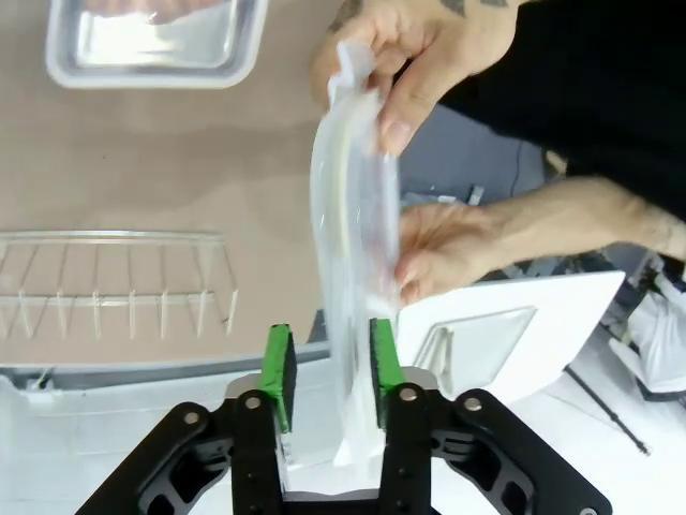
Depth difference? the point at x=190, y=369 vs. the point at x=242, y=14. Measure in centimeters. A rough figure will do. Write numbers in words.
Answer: one hundred thirty-six centimetres
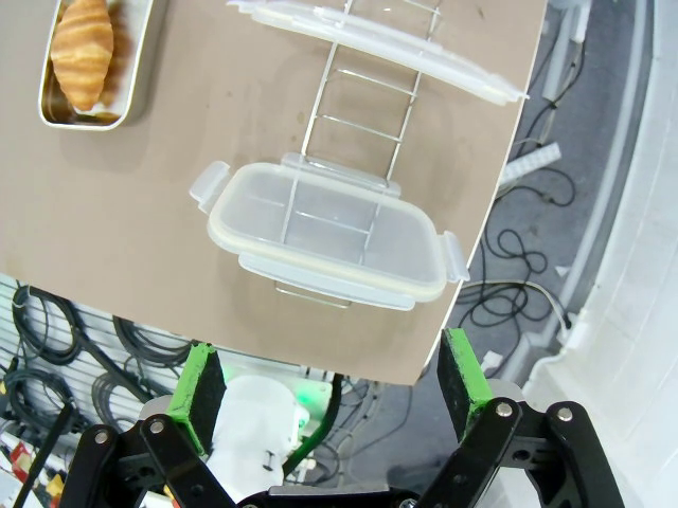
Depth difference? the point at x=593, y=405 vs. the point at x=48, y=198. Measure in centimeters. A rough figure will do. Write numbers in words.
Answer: seventy-seven centimetres
